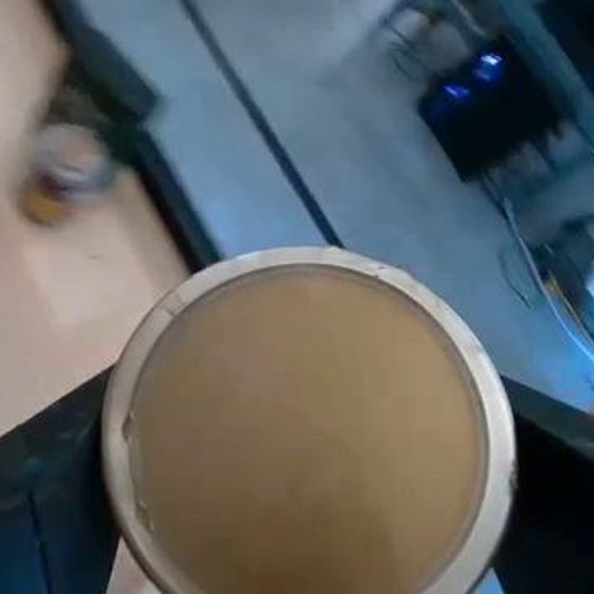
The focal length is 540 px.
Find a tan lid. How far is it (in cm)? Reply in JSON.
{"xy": [309, 431], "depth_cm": 7.5}
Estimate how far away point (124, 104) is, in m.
0.293
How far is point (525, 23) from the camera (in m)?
2.419
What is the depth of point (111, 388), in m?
0.080
